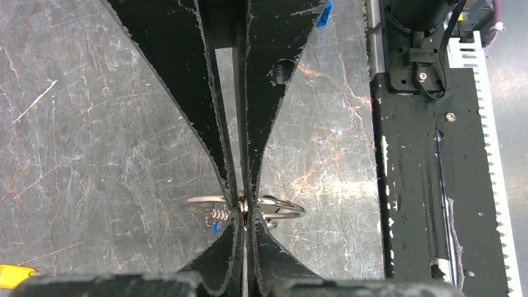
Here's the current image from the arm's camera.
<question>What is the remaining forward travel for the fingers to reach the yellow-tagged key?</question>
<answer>About 4.7 centimetres.</answer>
